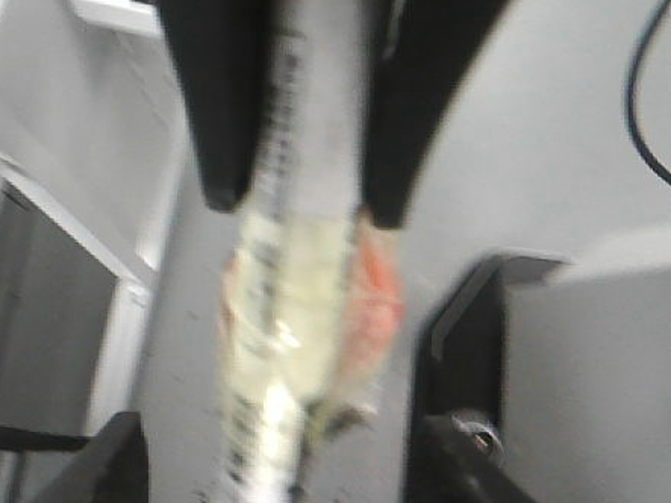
Input: which of pixel column 134, row 100 and pixel column 521, row 165 does the camera see from farther away
Output: pixel column 521, row 165
Input: pixel column 258, row 281 vs pixel column 538, row 434, which is further away
Output: pixel column 538, row 434
Input: From where this photo was taken, how far away is pixel column 174, row 335 in centimeters? Digits only.
Output: 105.9
Input: Distance from pixel column 134, row 100 to pixel column 518, row 444 in centimeters? Digits only.
Output: 53.8
Input: Under 50 cm from the camera, pixel column 518, row 444?
Output: No.
Input: Tell me the distance from the viewpoint to pixel column 580, row 432. Use centimeters. Digits only.
Output: 70.4
Input: Straight-line distance, pixel column 258, row 281 to pixel column 521, row 165 in centimeters? Digits only.
Output: 109.6
